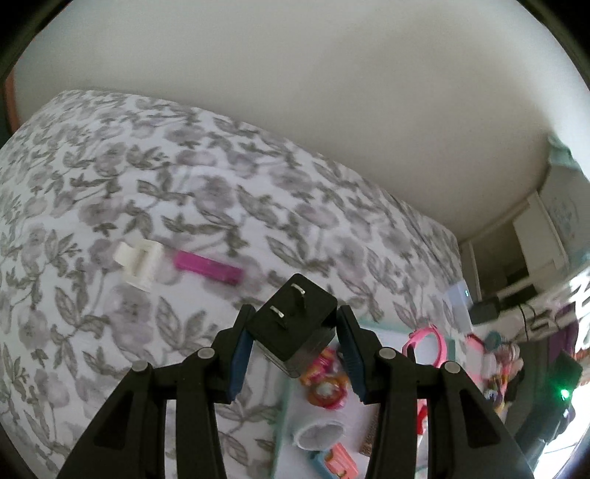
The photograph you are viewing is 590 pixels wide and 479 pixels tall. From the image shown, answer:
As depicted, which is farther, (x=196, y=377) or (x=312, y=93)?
(x=312, y=93)

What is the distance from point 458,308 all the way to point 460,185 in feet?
0.97

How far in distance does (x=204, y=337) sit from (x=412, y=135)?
0.50m

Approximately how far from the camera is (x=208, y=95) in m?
0.37

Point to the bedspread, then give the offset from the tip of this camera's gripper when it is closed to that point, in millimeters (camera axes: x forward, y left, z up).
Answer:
[184,184], offset (156, 156, 132)

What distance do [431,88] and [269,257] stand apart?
0.43 meters

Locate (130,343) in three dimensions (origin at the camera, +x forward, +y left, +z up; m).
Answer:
(0.182, 0.175, -0.097)

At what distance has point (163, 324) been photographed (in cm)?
20.6

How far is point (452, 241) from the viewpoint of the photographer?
48.9 cm

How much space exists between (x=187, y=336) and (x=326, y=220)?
0.26 meters

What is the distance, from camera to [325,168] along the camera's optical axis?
0.41 metres

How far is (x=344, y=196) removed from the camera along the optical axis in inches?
15.32

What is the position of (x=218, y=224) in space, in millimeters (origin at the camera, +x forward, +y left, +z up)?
(279, 97, 36)

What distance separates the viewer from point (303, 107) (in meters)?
0.38

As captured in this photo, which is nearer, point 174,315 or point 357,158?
point 174,315

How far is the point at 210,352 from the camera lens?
0.08 metres

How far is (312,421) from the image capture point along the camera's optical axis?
18.0 cm

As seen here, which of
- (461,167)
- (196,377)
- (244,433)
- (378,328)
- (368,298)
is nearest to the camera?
(196,377)
